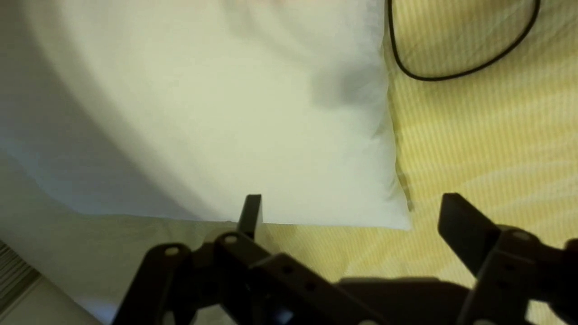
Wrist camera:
Please compute the straight-line distance between the surface at (226, 206) and the surface at (113, 50). In meters, please. Answer: 0.243
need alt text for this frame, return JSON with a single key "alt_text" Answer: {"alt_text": "Wrist camera view of a black gripper over a white pillow on yellow fabric, with a dark cable at the top right"}
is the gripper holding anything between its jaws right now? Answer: No, the jaws are open and empty.
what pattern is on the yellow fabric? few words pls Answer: thin, fine stripes
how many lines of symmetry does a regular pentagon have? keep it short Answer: five lines
